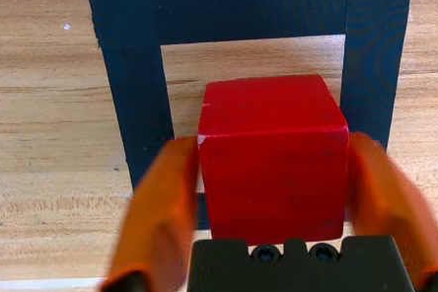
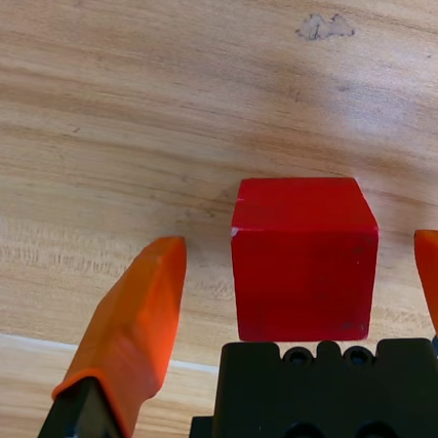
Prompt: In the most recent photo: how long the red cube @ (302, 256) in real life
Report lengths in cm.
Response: 5.4

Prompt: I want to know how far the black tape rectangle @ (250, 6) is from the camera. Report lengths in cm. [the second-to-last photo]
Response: 12.5

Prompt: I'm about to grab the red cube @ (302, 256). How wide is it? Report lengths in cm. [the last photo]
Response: 3.8

